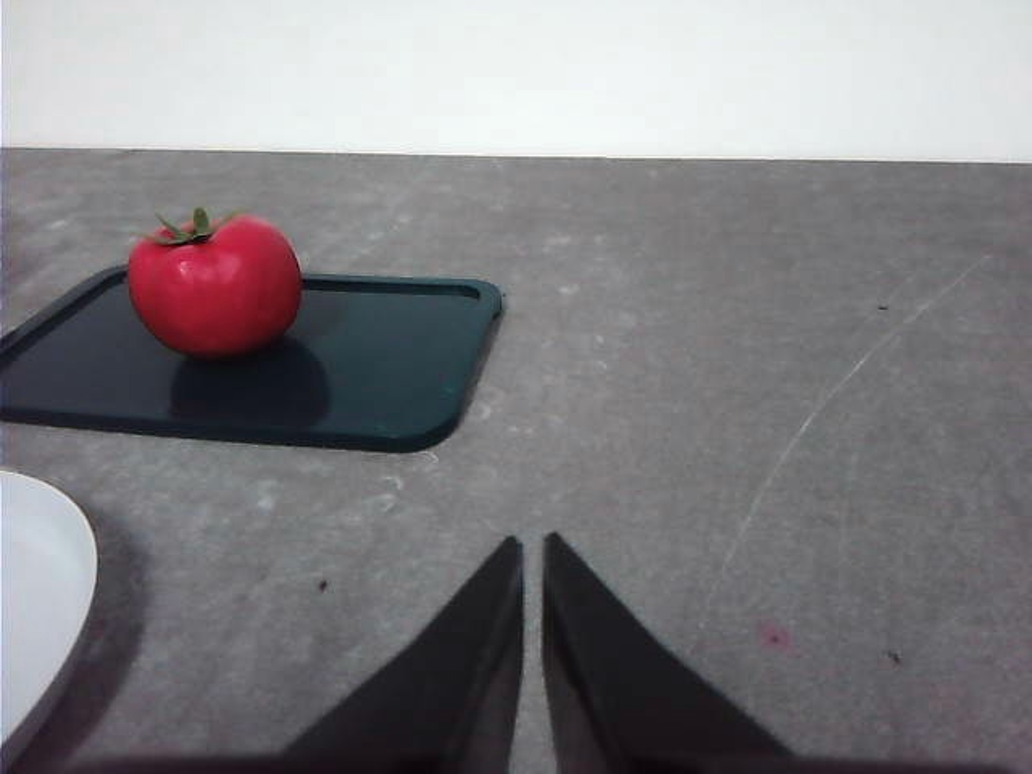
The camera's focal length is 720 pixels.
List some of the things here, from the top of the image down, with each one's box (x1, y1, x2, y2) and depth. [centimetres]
red tomato: [127, 210, 302, 358], 35.7 cm
black tray: [0, 266, 501, 452], 38.7 cm
white plate: [0, 471, 97, 768], 27.4 cm

